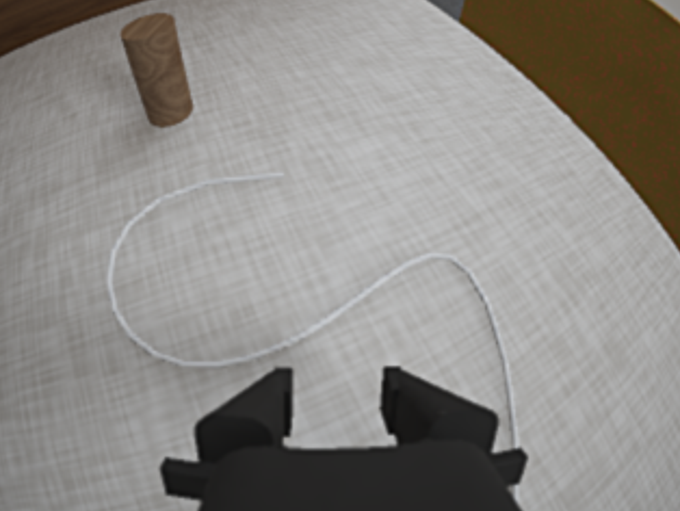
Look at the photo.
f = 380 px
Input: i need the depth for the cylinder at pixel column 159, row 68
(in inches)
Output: approx. 8.1 in
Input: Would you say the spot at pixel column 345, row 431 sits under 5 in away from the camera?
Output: no
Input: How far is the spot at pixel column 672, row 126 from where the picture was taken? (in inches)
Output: approx. 13.9 in
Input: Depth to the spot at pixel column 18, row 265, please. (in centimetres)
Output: approx. 18.3 cm
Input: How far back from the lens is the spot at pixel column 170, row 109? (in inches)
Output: approx. 9.3 in
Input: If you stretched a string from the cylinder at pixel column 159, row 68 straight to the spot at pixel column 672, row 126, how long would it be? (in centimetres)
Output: approx. 58.1 cm
